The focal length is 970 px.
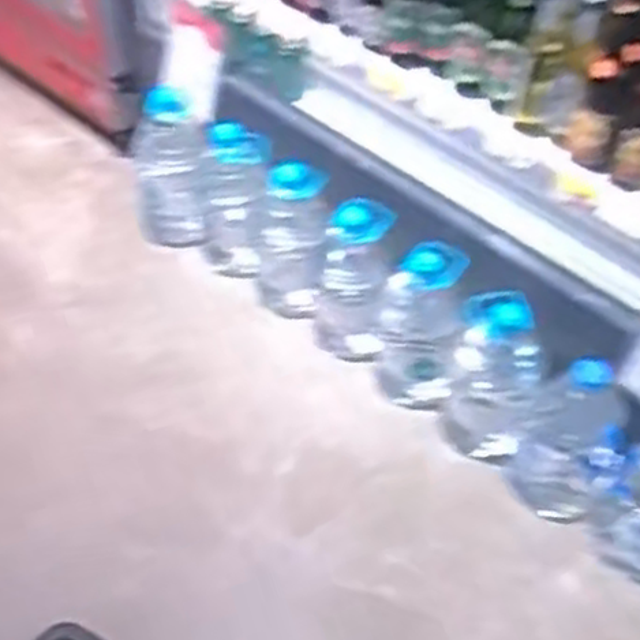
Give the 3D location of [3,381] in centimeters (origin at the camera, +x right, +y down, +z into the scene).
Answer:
(-59.6, 11.8, 180.2)

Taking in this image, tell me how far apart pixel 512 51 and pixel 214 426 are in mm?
813

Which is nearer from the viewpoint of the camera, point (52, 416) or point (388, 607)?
point (388, 607)

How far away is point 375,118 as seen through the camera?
1800 millimetres

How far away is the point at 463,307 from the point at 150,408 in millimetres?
604

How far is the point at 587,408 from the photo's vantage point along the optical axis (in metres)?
1.53

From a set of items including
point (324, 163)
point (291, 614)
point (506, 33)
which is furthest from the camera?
point (324, 163)

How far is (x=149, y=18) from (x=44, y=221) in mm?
496

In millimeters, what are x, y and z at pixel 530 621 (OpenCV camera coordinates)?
(331, 476, 1484)

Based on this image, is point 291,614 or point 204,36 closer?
point 291,614

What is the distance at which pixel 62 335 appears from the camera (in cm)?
189.9

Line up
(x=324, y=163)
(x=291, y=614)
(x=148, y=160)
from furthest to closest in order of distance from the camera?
(x=148, y=160) > (x=324, y=163) > (x=291, y=614)

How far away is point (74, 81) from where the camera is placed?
221.9 cm

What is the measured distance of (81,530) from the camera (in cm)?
160.2

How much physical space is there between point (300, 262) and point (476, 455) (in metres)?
0.49

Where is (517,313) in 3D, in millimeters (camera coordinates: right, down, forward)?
(317, -7, 1573)

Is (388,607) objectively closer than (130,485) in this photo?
Yes

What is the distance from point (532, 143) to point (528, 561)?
0.71 metres

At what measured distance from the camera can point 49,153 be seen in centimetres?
221.5

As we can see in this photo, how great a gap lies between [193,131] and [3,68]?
0.67 meters

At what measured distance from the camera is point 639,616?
1512 millimetres

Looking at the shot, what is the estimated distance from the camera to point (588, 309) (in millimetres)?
1515

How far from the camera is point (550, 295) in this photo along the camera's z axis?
1.55 metres
